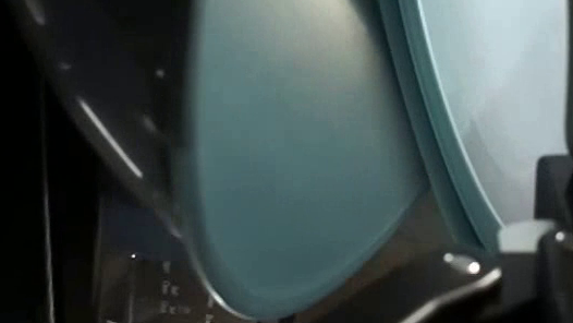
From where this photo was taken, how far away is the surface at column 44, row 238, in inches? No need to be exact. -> Close to 27 inches.
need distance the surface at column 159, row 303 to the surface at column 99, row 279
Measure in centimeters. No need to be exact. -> It's about 5 centimeters.
